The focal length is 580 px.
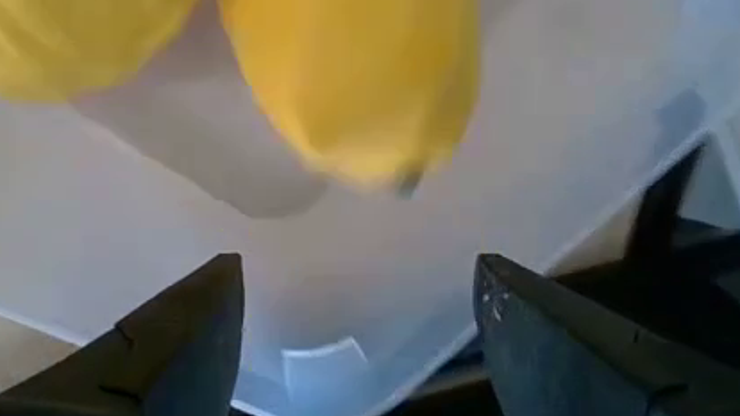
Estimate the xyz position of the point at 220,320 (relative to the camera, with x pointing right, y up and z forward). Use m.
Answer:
(-0.022, -0.016, 0.083)

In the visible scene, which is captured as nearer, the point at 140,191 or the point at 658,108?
the point at 140,191

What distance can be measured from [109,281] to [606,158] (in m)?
0.172

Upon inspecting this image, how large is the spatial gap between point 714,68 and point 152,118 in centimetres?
18.0

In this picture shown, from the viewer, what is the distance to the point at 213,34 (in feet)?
0.460

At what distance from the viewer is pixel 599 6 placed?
0.572ft

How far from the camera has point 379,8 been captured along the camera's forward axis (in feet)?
0.320

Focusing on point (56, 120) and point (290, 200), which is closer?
point (56, 120)

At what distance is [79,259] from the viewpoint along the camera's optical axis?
6.46 inches

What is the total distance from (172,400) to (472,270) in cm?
16.7

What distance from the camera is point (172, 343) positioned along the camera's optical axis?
0.067 metres

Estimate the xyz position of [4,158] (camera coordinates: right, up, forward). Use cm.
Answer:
(-9.4, 1.3, 14.0)

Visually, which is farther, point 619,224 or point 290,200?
point 619,224

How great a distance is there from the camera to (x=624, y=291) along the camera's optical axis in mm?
231

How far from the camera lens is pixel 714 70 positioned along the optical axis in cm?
20.0

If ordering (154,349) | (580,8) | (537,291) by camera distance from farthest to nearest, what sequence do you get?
(580,8), (537,291), (154,349)

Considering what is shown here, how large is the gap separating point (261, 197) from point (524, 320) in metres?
0.103

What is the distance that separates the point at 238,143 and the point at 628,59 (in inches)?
4.94

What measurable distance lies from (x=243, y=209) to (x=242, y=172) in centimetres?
1.3

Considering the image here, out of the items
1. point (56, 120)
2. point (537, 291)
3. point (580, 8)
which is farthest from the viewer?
point (580, 8)

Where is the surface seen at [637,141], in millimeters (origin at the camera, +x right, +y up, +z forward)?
(93, 23, 211)

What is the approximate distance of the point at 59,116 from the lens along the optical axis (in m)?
0.138

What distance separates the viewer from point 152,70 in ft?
0.459
